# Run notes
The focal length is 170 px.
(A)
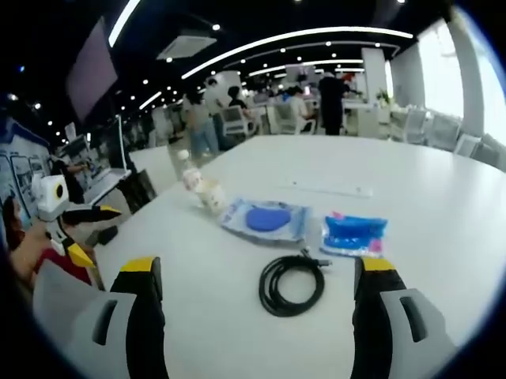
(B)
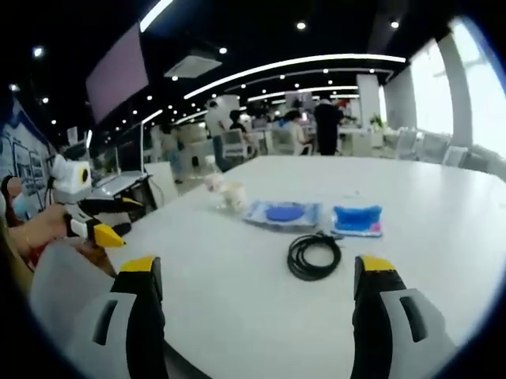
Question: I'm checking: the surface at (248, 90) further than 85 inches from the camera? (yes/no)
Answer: Yes.

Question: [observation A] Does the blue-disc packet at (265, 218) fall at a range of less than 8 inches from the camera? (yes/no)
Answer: No.

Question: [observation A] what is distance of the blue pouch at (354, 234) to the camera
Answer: Maybe 10.7 inches.

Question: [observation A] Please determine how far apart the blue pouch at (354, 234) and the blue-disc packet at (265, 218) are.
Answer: They're about 7.8 inches apart.

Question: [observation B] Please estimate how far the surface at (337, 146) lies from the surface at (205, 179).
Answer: Just about 101.7 inches.

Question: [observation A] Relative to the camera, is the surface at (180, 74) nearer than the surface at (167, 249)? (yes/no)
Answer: No.

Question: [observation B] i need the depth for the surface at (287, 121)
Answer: Depth: 102.9 inches.

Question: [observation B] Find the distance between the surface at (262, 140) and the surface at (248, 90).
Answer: Approximately 97.0 inches.

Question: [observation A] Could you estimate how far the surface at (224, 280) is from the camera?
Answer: Around 10.5 inches.

